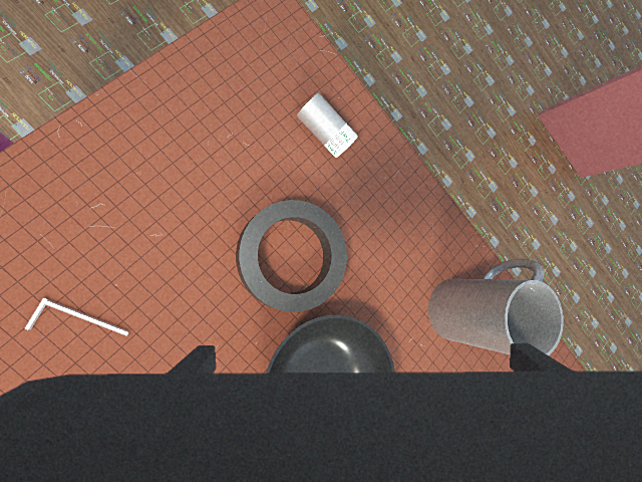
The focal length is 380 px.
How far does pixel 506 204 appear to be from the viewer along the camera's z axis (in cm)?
158.9

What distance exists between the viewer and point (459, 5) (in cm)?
159.0

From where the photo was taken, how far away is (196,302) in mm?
358

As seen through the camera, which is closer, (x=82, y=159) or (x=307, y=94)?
(x=82, y=159)

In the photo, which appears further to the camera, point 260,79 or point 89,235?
point 260,79

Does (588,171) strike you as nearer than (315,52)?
No

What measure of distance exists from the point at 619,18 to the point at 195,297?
262.6cm

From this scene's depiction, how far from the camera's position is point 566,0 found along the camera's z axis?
1832mm

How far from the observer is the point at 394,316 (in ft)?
1.414

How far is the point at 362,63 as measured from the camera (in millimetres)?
1399

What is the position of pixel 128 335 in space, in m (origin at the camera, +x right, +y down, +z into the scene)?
(-0.171, 0.085, 0.336)

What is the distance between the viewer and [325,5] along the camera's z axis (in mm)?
1364

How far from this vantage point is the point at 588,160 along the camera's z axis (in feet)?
5.489

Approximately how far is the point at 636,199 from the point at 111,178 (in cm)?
236.8

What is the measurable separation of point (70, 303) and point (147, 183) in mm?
123

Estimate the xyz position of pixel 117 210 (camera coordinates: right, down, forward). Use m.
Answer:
(-0.184, -0.028, 0.341)

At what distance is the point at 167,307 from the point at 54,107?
1.008 metres
